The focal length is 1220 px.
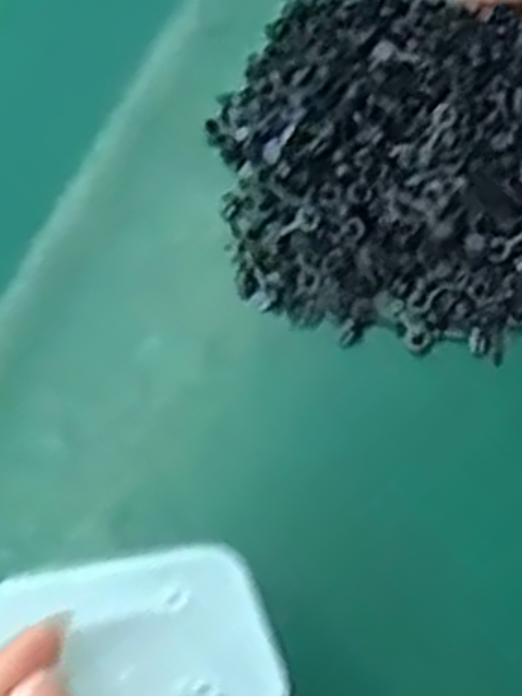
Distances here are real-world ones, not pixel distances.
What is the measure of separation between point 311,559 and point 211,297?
78 millimetres

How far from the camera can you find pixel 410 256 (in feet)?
1.097

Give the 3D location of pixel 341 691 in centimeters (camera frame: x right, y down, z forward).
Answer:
(2.1, 8.9, 32.1)

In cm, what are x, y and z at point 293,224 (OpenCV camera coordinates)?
(0.9, -3.4, 33.9)

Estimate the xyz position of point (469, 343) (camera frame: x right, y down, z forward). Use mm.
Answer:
(57, -1, 332)

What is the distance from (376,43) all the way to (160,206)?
0.078 m

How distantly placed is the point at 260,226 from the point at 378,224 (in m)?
0.034

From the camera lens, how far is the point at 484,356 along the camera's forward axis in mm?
335

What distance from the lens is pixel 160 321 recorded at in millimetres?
347

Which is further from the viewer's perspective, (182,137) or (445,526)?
(182,137)

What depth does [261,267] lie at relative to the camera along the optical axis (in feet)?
1.132

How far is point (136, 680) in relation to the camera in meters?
0.259

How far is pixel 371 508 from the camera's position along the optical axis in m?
0.329

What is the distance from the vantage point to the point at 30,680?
9.17 inches

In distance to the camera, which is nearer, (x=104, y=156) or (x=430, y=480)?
(x=430, y=480)

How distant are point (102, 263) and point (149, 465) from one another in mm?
62

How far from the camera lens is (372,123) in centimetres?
34.0

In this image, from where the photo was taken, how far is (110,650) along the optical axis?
0.260 m

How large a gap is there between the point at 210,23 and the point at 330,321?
10.1 centimetres
